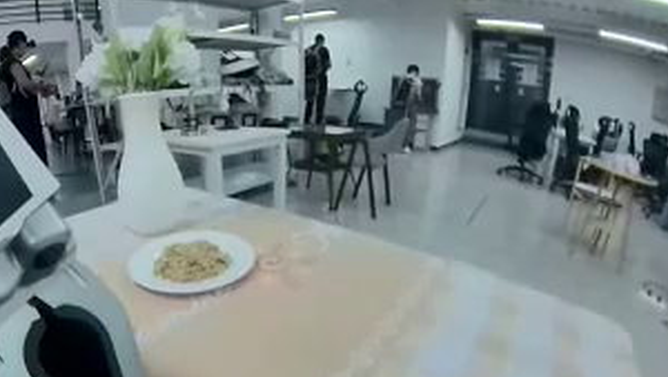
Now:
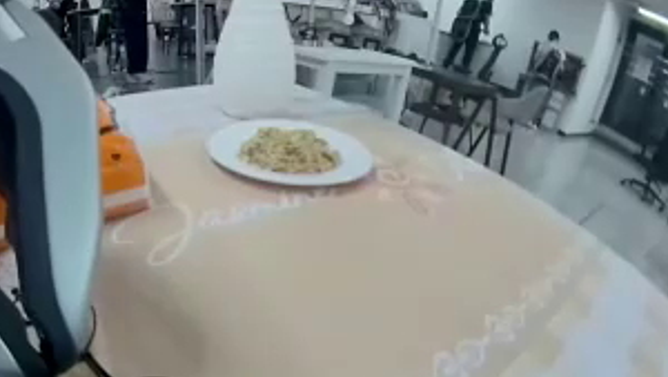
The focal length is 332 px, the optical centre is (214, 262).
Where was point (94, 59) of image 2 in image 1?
out of view
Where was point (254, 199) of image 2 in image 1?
[172, 309]
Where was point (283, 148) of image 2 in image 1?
[187, 262]
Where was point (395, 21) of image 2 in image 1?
[265, 93]
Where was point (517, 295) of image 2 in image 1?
[373, 330]
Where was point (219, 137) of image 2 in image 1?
[135, 259]
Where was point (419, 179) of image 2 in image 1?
[293, 258]
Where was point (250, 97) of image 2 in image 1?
[152, 214]
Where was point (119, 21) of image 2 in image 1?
hidden
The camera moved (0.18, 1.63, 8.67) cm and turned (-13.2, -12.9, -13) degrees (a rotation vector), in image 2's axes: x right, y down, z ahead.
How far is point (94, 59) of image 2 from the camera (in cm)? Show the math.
Same point in image 1: out of view, so can't triangulate
Depth ≈ 324.3 cm
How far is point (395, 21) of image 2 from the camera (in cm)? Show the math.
Same point in image 1: (265, 93)
Lens distortion: too large to triangulate
Depth ≈ 212.6 cm
